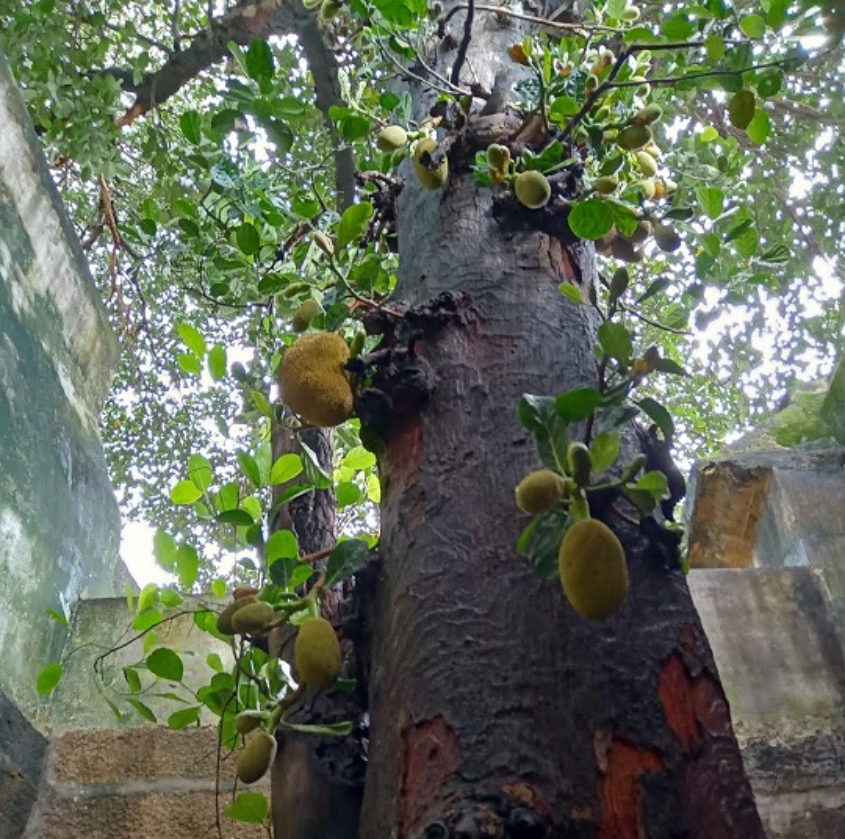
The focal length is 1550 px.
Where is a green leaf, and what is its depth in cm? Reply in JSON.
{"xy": [321, 728], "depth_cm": 289.9}
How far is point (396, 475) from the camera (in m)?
2.908
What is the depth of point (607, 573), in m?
2.350
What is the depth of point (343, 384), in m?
3.103
